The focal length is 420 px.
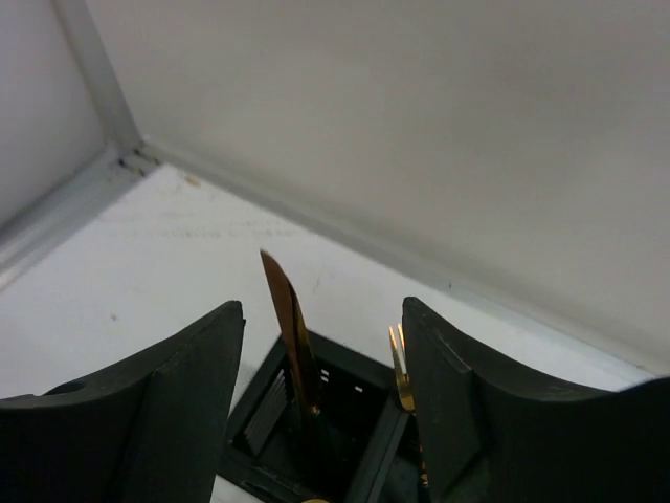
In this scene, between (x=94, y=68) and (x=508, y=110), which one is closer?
(x=508, y=110)

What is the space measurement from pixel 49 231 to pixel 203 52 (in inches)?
11.67

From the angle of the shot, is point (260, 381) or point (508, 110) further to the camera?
point (508, 110)

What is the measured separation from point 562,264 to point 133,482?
0.432 meters

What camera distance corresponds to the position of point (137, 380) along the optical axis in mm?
78

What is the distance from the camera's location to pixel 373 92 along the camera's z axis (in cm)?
38.3

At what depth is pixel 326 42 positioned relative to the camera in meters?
0.370

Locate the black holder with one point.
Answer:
(335,424)

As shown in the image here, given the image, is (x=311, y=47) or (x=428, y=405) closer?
(x=428, y=405)

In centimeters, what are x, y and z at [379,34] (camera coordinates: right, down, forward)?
(3.5, -18.2, 34.0)

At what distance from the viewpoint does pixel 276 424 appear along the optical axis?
13.18 inches

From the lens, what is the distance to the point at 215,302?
45.3 centimetres

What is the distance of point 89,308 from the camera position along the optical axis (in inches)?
17.34

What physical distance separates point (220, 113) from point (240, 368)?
12.11 inches

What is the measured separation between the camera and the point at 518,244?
423mm

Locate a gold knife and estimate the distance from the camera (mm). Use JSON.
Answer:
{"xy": [285, 315], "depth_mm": 271}

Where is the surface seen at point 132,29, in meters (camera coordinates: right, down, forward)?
(-0.242, -0.266, 0.484)

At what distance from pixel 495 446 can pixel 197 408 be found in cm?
7.0

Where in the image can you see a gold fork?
(398,369)

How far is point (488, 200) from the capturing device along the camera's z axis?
0.404 meters
